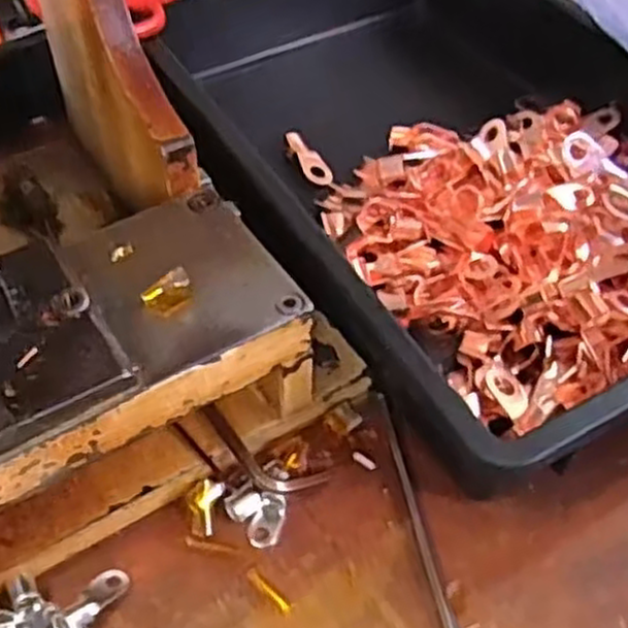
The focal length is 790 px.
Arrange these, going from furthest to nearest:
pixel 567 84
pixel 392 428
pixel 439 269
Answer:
pixel 567 84 > pixel 439 269 > pixel 392 428

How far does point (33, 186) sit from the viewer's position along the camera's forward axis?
41.7 cm

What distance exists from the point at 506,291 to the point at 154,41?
24.5 cm

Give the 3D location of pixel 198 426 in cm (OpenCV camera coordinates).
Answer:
(-5.1, 4.9, 34.6)

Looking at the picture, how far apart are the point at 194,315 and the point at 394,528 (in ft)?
0.409

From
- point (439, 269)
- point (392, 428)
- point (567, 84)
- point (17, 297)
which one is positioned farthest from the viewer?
point (567, 84)

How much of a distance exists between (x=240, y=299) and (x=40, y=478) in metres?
0.098

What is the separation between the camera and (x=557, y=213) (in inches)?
16.46

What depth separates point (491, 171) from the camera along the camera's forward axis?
451mm

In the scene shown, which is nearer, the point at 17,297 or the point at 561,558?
the point at 17,297

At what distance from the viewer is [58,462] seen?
0.277 m

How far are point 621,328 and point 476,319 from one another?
65 millimetres

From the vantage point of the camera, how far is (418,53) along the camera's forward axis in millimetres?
600

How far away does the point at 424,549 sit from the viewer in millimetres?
332

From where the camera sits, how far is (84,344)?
0.910ft

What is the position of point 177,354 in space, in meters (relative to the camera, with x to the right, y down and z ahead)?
(-0.050, 0.015, 0.288)

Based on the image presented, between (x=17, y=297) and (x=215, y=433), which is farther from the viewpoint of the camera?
(x=215, y=433)

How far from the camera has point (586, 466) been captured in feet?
1.179

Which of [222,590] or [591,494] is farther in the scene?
[591,494]

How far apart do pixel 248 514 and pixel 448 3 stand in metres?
0.407

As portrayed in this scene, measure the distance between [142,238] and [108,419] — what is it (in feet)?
0.274

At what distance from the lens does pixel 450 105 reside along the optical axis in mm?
599

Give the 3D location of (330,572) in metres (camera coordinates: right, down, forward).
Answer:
(0.006, 0.104, 0.323)
